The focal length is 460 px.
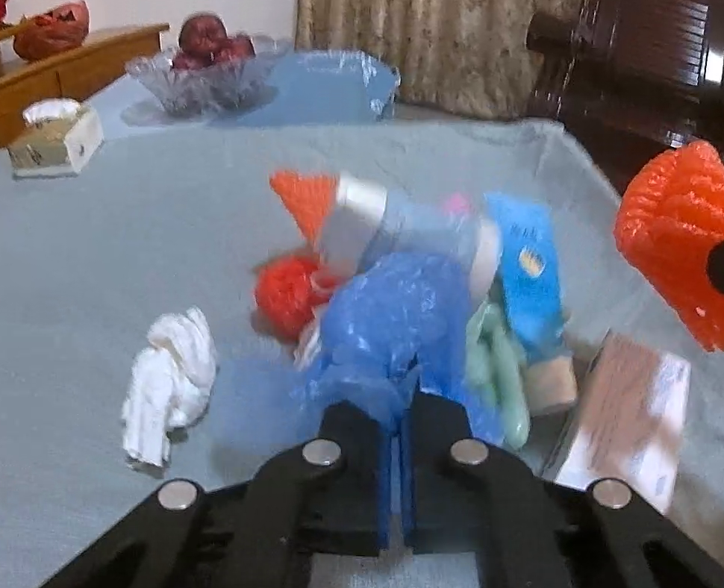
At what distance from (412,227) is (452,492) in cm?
11.5

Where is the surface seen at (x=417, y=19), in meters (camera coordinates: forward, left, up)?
(1.969, -0.261, 1.355)

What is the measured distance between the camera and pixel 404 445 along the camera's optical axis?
0.294 ft

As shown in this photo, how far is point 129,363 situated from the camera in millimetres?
263

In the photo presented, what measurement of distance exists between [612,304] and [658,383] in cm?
10.6

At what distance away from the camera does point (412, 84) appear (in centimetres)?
219.5

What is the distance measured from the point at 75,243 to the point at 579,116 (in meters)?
1.278

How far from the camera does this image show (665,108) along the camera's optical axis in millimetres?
1328

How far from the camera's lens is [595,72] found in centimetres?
145.7

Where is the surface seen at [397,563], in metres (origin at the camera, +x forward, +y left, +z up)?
(0.177, -0.013, -0.119)

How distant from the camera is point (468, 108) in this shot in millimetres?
2138

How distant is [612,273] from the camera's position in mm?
321

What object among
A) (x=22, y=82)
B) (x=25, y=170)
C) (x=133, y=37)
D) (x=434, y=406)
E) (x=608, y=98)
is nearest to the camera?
(x=434, y=406)

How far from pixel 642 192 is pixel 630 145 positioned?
47.96 inches

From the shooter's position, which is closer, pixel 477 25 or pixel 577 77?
pixel 577 77

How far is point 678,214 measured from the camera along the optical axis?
129 millimetres

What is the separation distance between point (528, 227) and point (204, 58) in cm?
56.2

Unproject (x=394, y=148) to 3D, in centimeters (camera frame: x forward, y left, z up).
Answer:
(47.5, -3.4, 15.6)

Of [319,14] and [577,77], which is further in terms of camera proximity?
[319,14]

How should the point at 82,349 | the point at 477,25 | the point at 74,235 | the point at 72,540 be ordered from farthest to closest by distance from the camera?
the point at 477,25 → the point at 74,235 → the point at 82,349 → the point at 72,540

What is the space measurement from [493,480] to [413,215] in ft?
0.399

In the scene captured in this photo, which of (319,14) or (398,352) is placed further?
(319,14)

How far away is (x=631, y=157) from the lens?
1.113 m
